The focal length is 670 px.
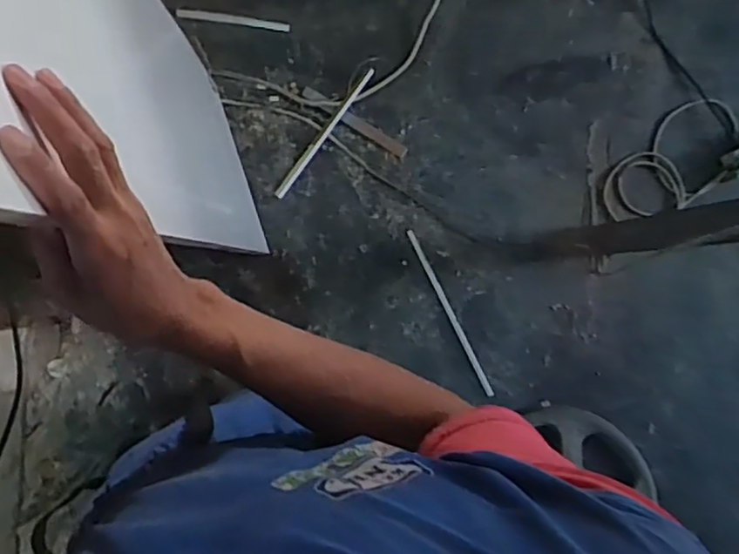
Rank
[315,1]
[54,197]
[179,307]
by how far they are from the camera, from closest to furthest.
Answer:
[54,197] → [179,307] → [315,1]

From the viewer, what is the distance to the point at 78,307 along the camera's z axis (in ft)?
1.36

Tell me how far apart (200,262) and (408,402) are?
1048 millimetres

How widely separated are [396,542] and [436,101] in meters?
1.36

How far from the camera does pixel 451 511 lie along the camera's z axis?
0.32 metres

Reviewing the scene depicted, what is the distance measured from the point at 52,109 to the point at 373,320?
3.764ft

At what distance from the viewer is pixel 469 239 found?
4.927 feet

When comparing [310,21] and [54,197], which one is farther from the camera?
[310,21]

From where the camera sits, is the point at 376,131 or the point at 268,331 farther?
the point at 376,131

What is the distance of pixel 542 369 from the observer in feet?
4.88

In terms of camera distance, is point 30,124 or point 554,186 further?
point 554,186

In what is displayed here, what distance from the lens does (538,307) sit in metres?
1.52

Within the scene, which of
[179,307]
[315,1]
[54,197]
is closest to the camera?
[54,197]

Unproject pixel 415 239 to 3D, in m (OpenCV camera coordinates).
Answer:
(0.103, -0.083, 1.502)

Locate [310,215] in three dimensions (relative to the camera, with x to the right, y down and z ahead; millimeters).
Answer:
(-130, -136, 1483)

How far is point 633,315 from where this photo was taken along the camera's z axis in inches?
57.44

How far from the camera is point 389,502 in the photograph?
32.5 cm

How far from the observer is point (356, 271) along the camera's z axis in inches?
58.43

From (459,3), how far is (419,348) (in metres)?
0.81

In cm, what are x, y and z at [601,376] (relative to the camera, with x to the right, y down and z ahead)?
(53.0, 22.8, 152.6)

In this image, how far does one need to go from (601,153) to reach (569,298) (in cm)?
34.8

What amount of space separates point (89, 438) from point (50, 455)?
0.270 ft

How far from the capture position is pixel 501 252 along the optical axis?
151.0cm
